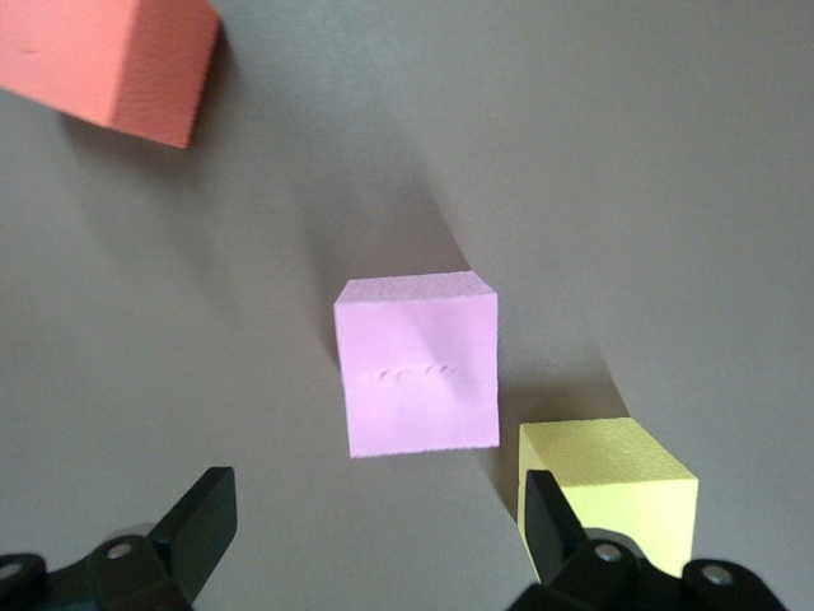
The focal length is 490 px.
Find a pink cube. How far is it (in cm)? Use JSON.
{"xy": [416, 336], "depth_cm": 18.5}
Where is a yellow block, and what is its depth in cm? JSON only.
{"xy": [623, 484], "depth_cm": 20.1}
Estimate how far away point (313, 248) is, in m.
0.236
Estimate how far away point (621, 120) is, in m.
0.228
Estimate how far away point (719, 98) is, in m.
0.228
